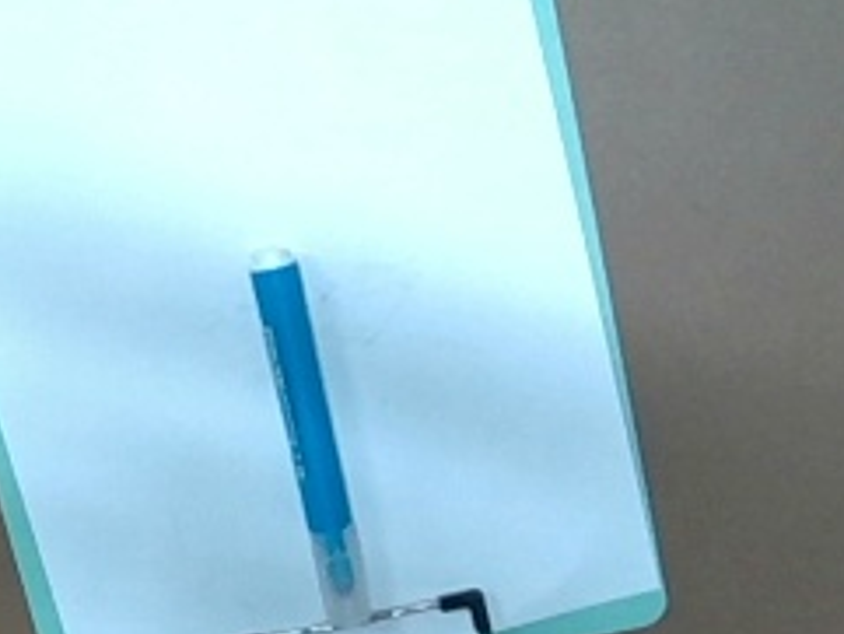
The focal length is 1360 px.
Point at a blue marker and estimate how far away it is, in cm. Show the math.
Pixel: (281, 299)
Edge pixels: (270, 249), (350, 626)
Apparent span = √((350 - 270)² + (626 - 249)²) = 385 px
Physical span ≈ 13.6 cm
Distance from the camera = focal length × physical span / apparent span = 1360 × 13.6 / 385 = 48.0 cm
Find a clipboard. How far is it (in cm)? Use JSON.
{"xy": [194, 22], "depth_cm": 44.6}
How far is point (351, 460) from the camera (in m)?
0.473
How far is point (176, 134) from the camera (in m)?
0.453
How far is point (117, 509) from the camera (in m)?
0.481
